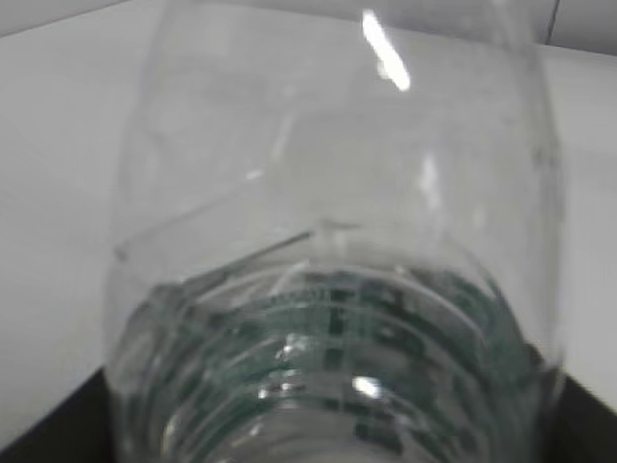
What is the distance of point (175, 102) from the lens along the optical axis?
0.407m

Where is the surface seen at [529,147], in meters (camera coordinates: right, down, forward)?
(0.139, -0.053, 0.413)

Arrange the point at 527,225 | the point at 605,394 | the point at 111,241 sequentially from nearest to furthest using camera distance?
the point at 605,394 → the point at 111,241 → the point at 527,225

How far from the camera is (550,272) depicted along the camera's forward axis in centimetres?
30.4

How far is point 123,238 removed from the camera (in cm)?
29.2

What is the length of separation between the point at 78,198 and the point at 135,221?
0.099 ft

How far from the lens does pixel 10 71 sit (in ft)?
1.435

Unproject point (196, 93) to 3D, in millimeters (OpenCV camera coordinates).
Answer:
(-72, -89, 418)

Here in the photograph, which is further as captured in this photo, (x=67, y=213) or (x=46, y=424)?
(x=67, y=213)

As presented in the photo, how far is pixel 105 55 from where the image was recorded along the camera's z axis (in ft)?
1.585

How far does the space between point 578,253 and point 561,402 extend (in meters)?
0.240

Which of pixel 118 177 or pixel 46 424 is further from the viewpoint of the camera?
pixel 118 177

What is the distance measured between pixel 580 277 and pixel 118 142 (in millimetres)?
246

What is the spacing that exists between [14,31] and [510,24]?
44.1cm

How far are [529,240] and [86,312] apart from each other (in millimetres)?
210

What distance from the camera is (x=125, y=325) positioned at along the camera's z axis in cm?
24.2

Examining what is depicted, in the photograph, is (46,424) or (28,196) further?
(28,196)

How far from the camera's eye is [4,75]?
1.410ft

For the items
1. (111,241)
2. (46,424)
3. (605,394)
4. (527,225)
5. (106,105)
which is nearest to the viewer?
(46,424)

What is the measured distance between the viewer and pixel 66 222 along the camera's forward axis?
29.1 cm

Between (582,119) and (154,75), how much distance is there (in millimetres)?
303

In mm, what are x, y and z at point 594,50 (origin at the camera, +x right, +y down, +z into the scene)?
(286, -181, 649)

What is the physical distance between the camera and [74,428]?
8.7 cm
